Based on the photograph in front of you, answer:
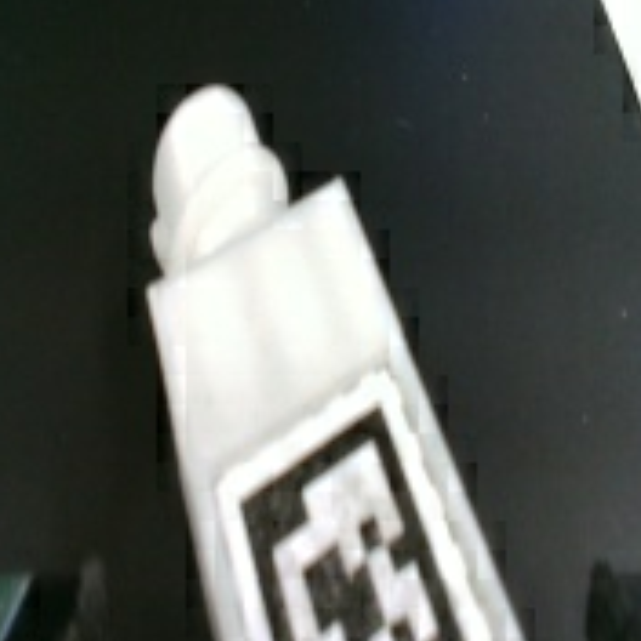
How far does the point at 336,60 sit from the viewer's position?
0.479 ft

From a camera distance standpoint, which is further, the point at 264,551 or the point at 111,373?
the point at 111,373

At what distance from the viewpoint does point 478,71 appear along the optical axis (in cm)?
14.6

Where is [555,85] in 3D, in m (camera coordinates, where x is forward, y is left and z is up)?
(0.145, -0.059, 0.033)

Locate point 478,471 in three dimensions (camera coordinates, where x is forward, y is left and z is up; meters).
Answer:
(0.107, -0.029, -0.016)

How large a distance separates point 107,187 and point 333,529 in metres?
0.082

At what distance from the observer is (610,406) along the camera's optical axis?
0.113 meters

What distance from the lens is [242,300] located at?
0.267 ft

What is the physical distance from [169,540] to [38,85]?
7.9cm

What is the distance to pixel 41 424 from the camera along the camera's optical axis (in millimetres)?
106

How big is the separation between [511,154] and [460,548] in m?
0.081

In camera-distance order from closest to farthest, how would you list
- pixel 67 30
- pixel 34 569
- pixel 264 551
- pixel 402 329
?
1. pixel 264 551
2. pixel 34 569
3. pixel 402 329
4. pixel 67 30

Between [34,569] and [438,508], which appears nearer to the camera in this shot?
[438,508]

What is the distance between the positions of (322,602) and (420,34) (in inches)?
4.20

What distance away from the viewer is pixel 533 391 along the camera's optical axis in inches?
4.47

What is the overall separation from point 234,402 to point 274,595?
0.052ft

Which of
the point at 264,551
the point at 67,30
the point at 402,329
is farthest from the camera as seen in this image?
the point at 67,30

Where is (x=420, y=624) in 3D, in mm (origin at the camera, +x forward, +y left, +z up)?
(66, -11, -19)

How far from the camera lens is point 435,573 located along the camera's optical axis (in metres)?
0.068

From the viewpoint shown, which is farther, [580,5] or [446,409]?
[580,5]

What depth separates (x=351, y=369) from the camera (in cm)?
7.8

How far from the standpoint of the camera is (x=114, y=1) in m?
0.151

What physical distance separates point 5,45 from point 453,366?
0.118m
